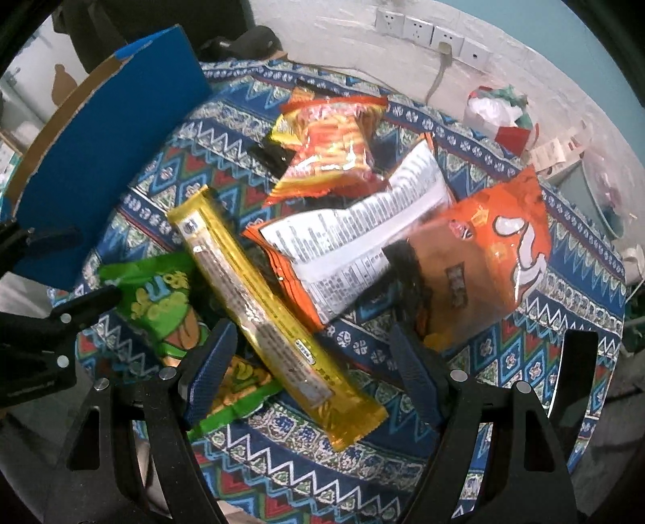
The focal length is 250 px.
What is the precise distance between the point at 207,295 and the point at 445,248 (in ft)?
0.529

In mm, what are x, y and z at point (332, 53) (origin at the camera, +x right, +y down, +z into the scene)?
(72, -732, 647)

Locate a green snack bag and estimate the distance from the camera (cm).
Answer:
(169, 310), 12.3 cm

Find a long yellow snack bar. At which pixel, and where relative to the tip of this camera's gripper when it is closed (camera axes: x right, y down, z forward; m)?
[262,294], offset (-0.031, -0.017, 0.019)

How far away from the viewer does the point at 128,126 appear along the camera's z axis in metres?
0.175

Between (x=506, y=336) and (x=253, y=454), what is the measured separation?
0.226m

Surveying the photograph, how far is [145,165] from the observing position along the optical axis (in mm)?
214

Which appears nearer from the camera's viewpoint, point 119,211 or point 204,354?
point 204,354

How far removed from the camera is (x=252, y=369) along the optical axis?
0.140m

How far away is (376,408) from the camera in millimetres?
139

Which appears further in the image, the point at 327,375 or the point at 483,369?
the point at 483,369

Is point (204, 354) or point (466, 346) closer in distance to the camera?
point (204, 354)

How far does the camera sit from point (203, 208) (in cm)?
16.7

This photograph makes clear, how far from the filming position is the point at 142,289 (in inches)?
4.97

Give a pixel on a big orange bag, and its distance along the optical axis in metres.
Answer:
[483,250], 0.117 metres

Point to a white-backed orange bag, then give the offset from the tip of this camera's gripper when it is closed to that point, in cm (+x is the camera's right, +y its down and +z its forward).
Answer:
[355,241], offset (2.3, -4.7, 0.9)

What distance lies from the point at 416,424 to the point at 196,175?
11.08 inches

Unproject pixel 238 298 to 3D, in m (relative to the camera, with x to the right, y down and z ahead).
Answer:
(-0.045, 0.023, 0.147)

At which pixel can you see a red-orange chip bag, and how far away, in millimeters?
[334,148], 137 millimeters

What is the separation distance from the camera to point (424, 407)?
0.222 ft

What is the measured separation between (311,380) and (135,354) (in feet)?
0.499

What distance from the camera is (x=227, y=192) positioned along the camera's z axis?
20.2 centimetres
